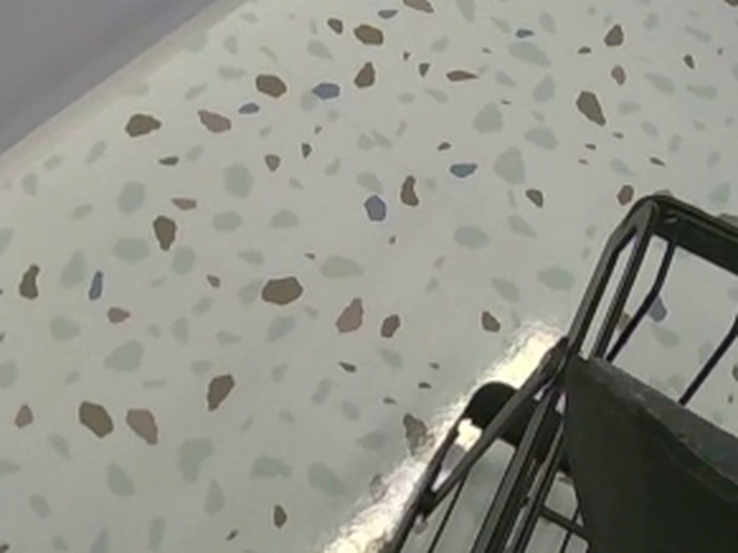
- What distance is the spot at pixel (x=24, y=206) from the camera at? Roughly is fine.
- ~0.52 meters
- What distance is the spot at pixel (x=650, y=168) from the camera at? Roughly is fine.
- ~0.57 meters
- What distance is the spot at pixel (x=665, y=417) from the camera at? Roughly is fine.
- ~0.12 meters
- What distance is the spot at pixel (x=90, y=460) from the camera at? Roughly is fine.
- ~0.47 meters
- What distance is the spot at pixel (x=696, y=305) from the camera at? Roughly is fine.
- ~0.54 meters
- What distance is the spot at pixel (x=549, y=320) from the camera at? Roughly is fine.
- ~0.52 meters
